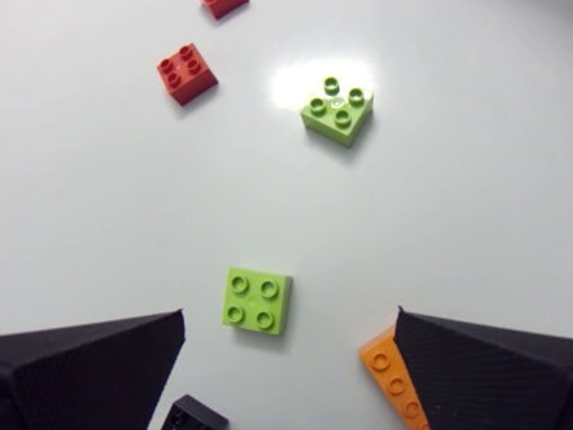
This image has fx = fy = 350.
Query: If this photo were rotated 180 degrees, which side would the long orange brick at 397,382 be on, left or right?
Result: Left.
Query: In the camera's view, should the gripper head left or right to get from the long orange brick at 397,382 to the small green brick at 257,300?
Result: Left.
